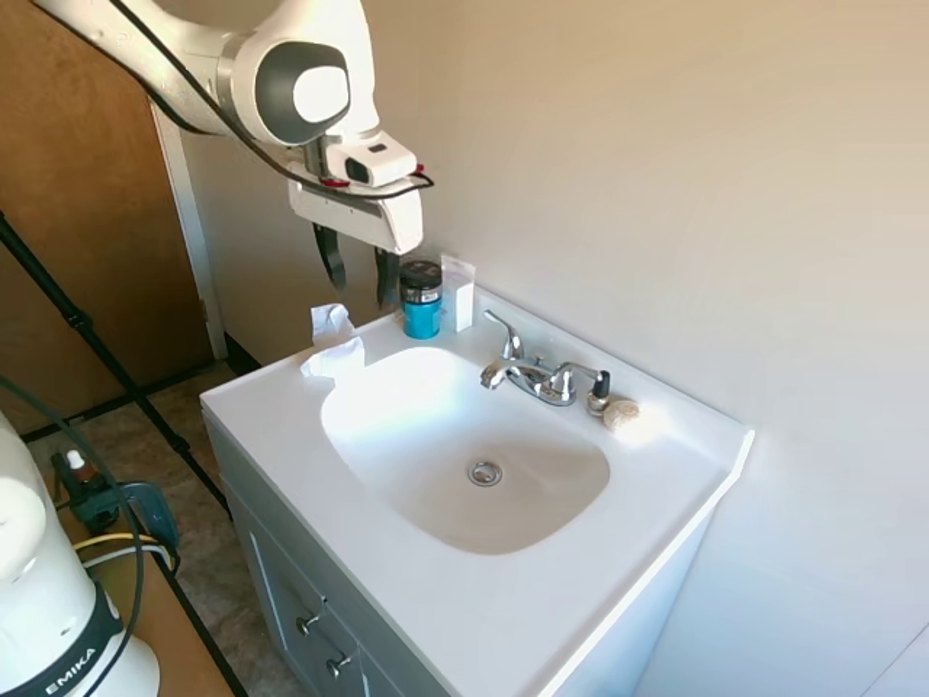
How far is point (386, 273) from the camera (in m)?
0.692
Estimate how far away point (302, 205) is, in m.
0.716
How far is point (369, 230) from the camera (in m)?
0.654
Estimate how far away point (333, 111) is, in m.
0.537
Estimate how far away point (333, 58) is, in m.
0.522
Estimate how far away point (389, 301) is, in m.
0.727
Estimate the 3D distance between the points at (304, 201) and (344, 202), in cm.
7.6
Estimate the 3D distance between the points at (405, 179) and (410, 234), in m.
0.059
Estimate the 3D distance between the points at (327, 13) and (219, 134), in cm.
15.2
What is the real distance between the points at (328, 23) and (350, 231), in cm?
21.9
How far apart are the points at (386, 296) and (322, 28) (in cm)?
29.9
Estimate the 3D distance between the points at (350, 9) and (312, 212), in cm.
23.8
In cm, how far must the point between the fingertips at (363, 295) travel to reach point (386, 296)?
5.3
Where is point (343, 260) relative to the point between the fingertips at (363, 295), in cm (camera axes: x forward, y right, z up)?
0.4, -2.8, 4.6
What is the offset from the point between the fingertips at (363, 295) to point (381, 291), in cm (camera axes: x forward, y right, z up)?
-4.9, 3.0, 0.1
